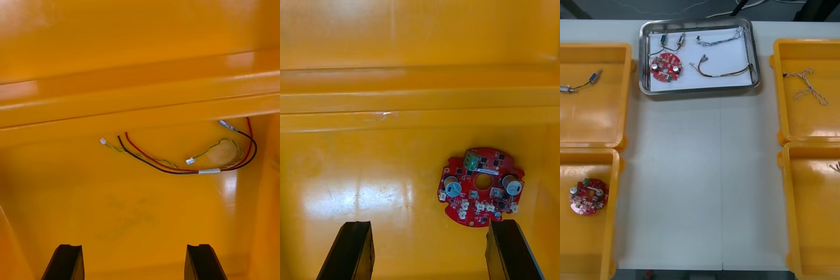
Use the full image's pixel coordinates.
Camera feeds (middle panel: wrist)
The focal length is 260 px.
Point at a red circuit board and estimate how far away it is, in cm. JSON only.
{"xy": [480, 187], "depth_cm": 28.0}
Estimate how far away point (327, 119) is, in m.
0.187
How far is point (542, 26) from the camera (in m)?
0.233
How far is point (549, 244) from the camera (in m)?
0.273
